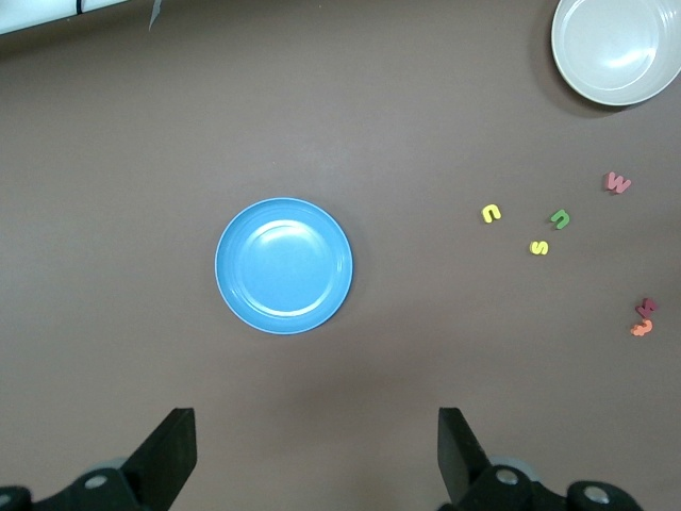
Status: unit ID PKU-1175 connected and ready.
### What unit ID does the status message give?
PKU-1175

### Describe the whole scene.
A blue plate sits on a plain grey-brown surface, with a white dish partly visible in the top right corner. Several small, colourful letter-shaped pieces are scattered on the right side. Two black gripper fingers reach in from the bottom edge, and a bright white area shows in the top left corner.

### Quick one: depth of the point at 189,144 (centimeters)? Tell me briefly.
The estimated depth of the point at 189,144 from the camera is 60.2 centimeters.

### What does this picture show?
It shows a top-down view of a grey-brown surface holding a blue plate, a white dish and some small coloured letters, with black gripper fingers at the bottom.

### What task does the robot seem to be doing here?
Possibly picking up a plate or small letters

